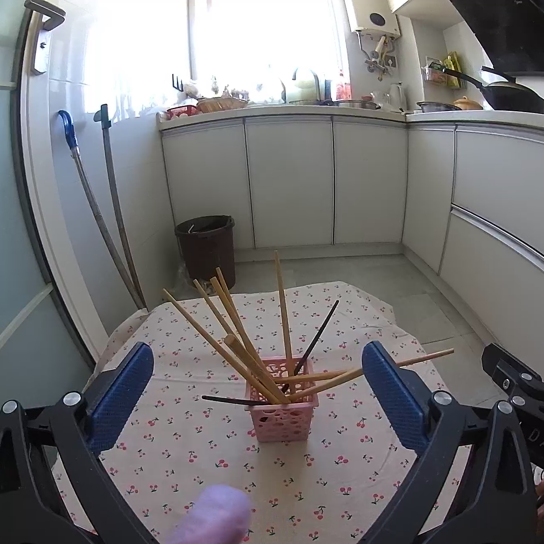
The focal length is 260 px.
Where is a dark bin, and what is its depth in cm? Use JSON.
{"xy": [206, 239], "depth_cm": 97.9}
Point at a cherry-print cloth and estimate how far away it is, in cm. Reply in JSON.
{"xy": [327, 486], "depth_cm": 21.9}
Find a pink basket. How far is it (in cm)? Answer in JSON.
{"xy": [276, 422], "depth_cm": 25.6}
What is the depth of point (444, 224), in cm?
84.4
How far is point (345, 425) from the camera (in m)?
0.295
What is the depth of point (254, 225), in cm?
124.5
